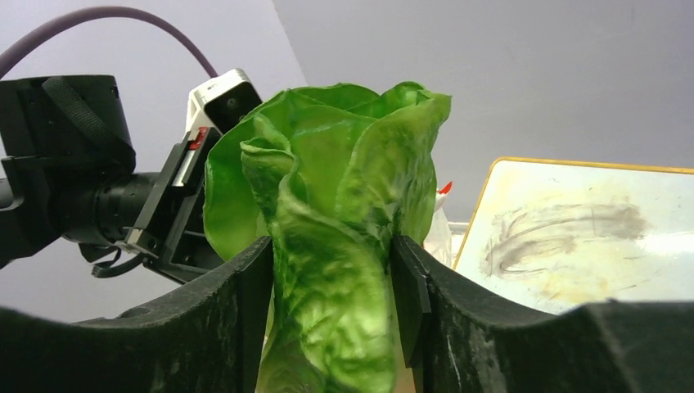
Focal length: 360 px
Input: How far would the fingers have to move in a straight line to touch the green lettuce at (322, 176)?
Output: 0.03 m.
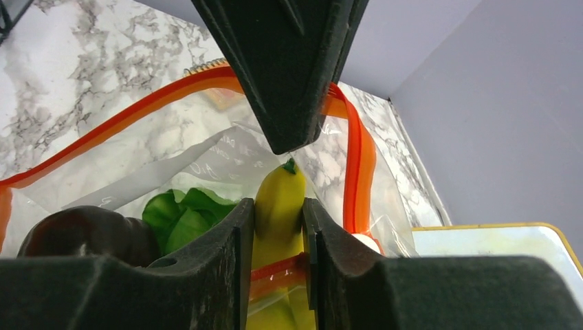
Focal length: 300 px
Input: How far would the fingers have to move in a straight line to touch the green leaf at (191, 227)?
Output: 0.06 m.
